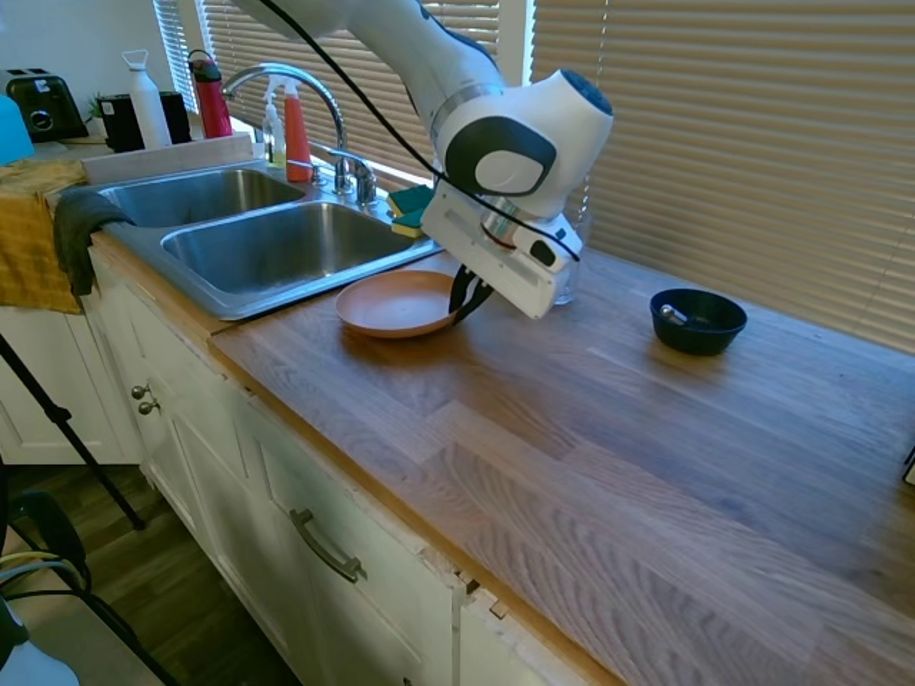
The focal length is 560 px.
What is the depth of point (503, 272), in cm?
67.6
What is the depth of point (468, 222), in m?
0.674
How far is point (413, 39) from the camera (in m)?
0.527
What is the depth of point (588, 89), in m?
0.523
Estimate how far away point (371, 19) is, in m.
0.492
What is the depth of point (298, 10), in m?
0.367
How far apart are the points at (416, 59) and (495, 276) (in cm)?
25.4
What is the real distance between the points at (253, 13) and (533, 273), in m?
0.387
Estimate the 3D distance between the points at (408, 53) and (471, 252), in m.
0.233
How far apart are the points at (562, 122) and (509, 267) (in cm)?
18.9
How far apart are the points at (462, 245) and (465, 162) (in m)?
0.183
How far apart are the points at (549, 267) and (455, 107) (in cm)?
20.0
